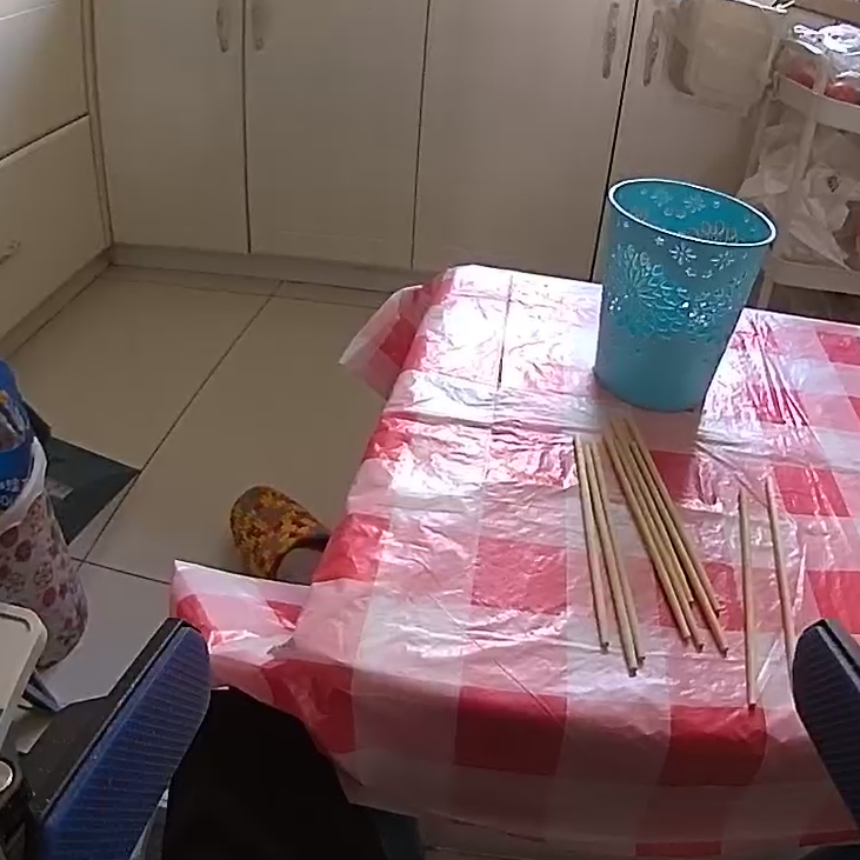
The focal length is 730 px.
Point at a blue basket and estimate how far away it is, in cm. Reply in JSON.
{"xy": [688, 250], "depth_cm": 48.5}
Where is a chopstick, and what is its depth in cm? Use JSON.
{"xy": [642, 457], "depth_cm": 53.1}
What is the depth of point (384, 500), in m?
0.459
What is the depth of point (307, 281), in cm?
153.5
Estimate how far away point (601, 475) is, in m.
0.508
